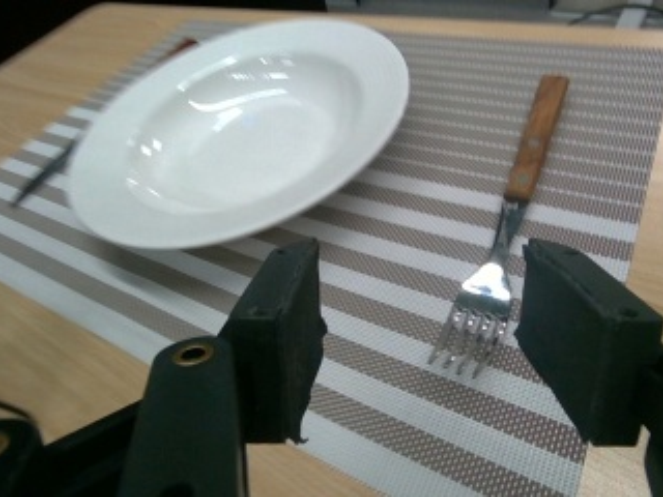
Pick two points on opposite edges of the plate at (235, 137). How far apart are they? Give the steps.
Physical size ≈ 20.0 cm
Opposite edges: (79, 214), (399, 54)
Size in the image = √((399 - 79)² + (214 - 54)²) = 358 px
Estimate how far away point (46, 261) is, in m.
0.270
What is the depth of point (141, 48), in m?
0.437
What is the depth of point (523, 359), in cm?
17.7
